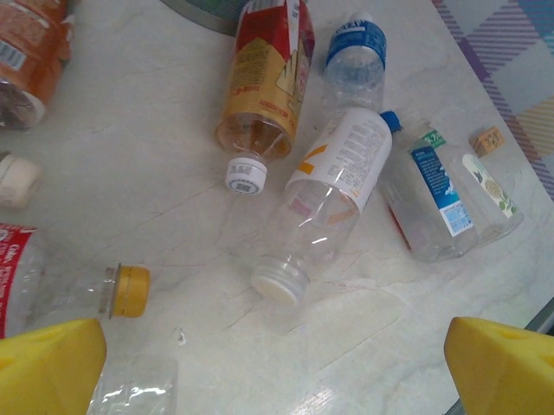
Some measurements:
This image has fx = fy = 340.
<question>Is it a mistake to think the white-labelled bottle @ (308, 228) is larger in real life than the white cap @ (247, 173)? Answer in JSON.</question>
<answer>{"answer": "no"}</answer>
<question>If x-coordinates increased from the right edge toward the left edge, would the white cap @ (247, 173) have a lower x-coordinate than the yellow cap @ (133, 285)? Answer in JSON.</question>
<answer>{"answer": "yes"}</answer>
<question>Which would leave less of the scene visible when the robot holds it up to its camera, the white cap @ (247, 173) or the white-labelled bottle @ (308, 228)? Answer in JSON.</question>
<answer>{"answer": "the white-labelled bottle"}</answer>
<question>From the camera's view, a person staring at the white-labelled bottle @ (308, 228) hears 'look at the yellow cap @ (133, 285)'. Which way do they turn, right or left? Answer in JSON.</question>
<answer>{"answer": "left"}</answer>
